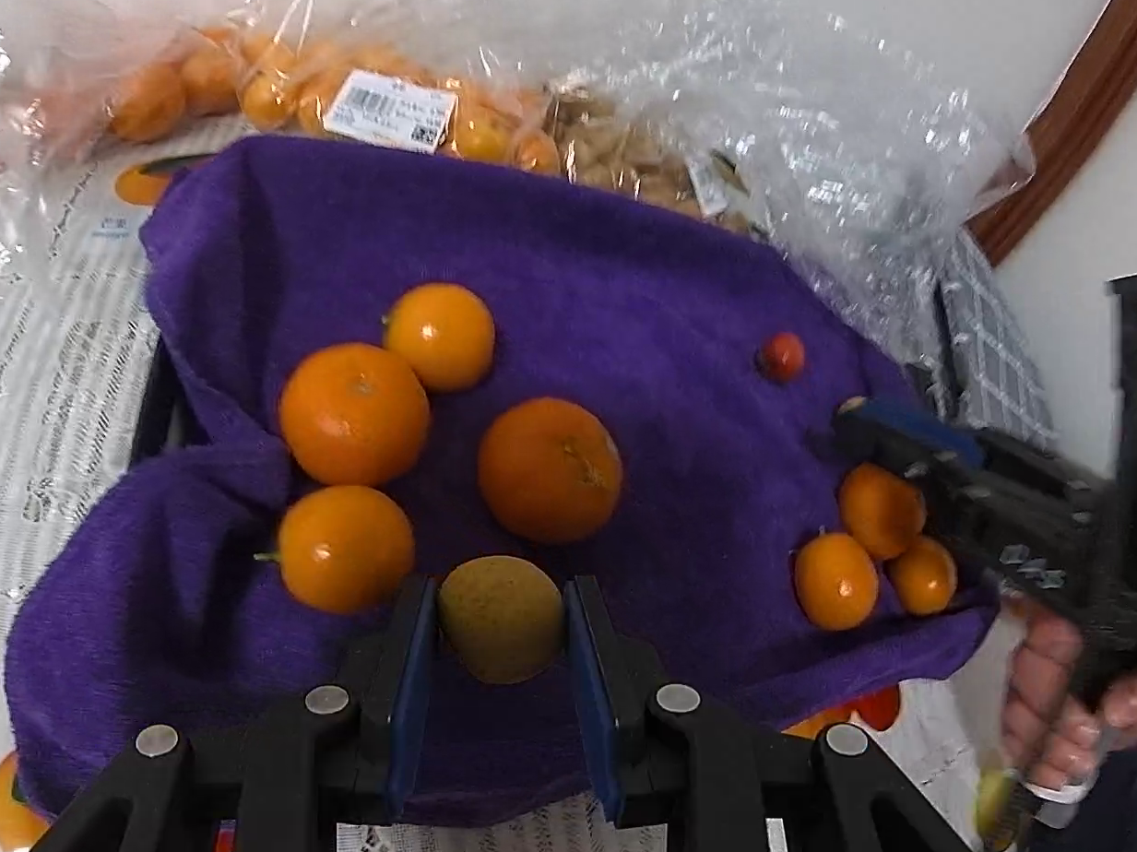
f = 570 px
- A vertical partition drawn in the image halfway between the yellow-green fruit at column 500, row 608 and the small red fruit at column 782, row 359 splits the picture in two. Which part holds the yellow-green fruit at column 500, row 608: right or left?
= left
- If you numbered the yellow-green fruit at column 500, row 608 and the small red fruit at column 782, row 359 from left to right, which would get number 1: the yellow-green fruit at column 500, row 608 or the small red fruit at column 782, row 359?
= the yellow-green fruit
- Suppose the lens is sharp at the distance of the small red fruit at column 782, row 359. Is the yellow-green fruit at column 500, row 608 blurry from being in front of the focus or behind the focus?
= in front of the focus
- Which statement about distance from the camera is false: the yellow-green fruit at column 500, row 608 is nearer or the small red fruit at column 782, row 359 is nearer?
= the small red fruit is nearer
